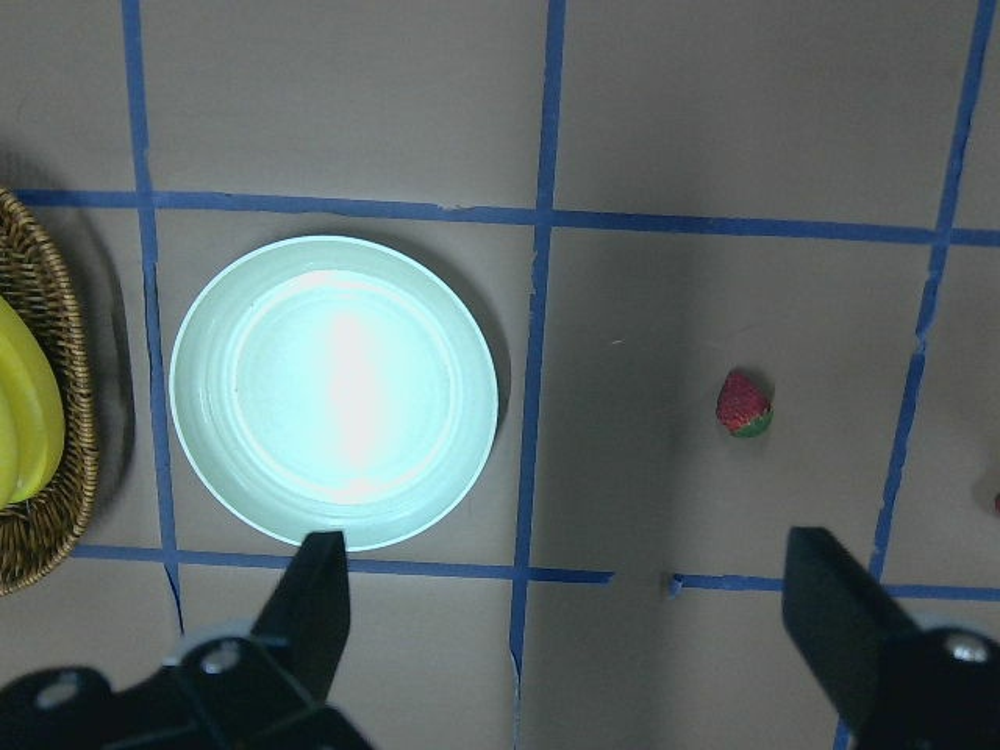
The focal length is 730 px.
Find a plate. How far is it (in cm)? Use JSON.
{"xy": [335, 375], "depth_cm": 45.6}
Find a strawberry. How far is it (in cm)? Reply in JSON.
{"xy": [744, 413], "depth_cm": 43.7}
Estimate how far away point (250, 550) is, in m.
0.492
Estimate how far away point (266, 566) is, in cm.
49.6
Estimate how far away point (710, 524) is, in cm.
48.5
